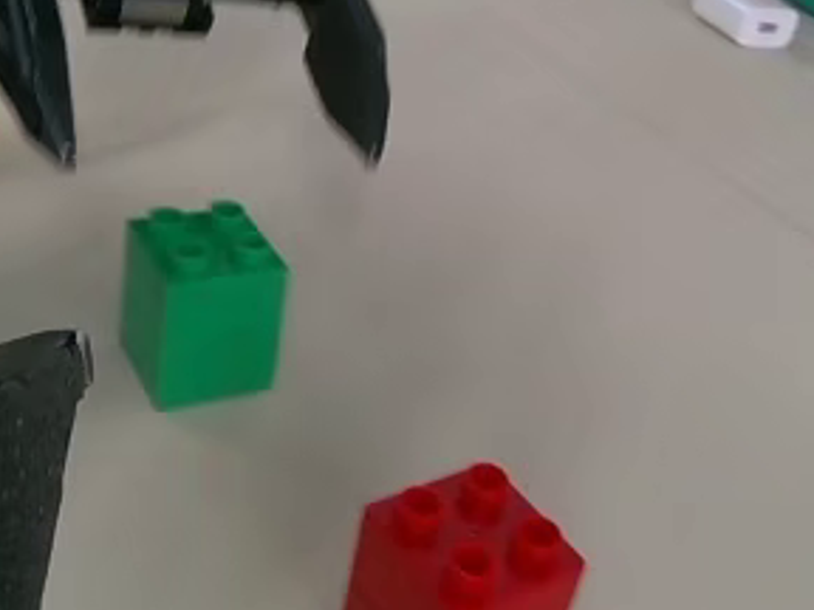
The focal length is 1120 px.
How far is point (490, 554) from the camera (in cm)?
20.5
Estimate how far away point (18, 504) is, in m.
0.085
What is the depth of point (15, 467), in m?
0.085
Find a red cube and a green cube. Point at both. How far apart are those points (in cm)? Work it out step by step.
Red cube: at (467, 574), depth ≈ 20.6 cm
Green cube: at (202, 275), depth ≈ 26.7 cm
Difference across the image ≈ 8.2 cm
Depth difference = 26.7 - 20.6 = 6.1 cm
Total distance = √(difference across the image² + depth difference²) = √(8.2² + 6.1²) = 10.2 cm
